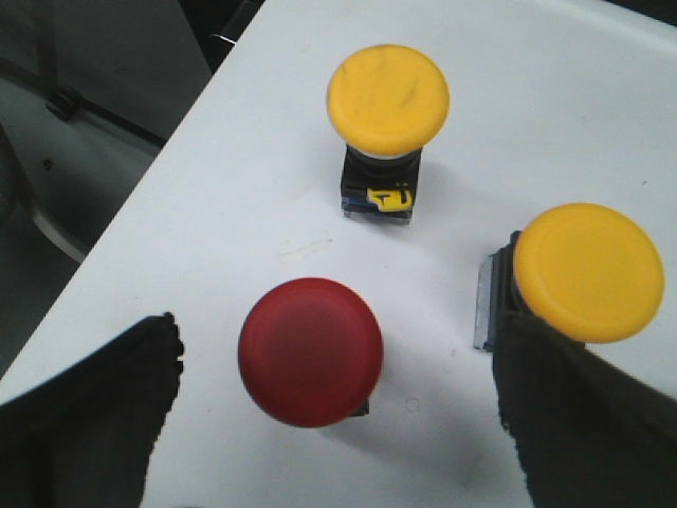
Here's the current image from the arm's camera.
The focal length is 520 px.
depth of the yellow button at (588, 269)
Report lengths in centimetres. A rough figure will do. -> 14 cm
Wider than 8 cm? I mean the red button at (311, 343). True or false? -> false
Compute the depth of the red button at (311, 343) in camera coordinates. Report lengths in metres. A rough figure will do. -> 0.14 m
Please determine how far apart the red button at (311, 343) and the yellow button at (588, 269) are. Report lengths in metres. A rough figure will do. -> 0.08 m
